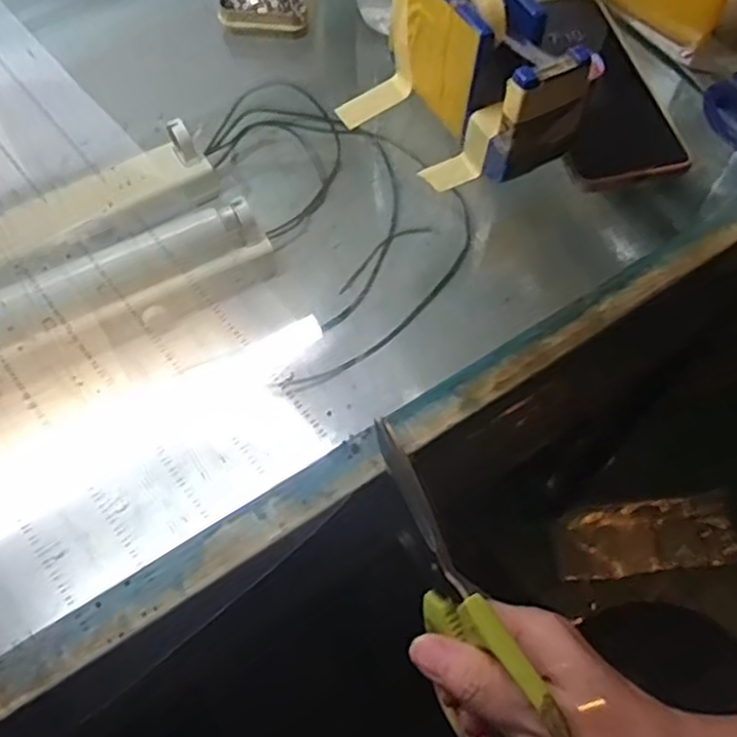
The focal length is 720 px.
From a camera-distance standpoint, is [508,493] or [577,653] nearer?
[577,653]

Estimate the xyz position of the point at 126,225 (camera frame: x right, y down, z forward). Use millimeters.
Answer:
(-198, -118, 599)

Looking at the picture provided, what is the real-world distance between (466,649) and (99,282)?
0.263 metres

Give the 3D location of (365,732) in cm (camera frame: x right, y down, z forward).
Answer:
(-0.2, 30.0, 60.5)

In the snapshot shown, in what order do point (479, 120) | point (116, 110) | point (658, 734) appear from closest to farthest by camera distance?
point (658, 734) < point (479, 120) < point (116, 110)

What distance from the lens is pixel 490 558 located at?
1.158 m

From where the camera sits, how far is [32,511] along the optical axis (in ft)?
1.101

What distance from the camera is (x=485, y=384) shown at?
0.374m

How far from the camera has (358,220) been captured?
63.2cm

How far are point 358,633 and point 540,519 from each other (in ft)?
1.990

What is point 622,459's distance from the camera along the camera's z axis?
1.121m

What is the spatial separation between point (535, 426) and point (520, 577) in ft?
0.798

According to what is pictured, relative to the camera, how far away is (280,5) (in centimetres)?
49.7

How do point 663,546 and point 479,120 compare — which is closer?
point 479,120

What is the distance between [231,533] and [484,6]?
1.000 ft

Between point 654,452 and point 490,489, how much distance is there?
0.257 meters

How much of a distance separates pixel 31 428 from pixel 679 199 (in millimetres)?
528

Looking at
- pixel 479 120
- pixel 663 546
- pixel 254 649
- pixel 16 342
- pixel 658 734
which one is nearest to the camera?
pixel 658 734

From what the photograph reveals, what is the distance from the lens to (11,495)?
0.338 m

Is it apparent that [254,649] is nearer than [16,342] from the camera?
No

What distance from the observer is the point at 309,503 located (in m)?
0.344

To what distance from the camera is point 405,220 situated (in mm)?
630

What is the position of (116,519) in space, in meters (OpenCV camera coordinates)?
(-0.114, 0.068, 0.334)
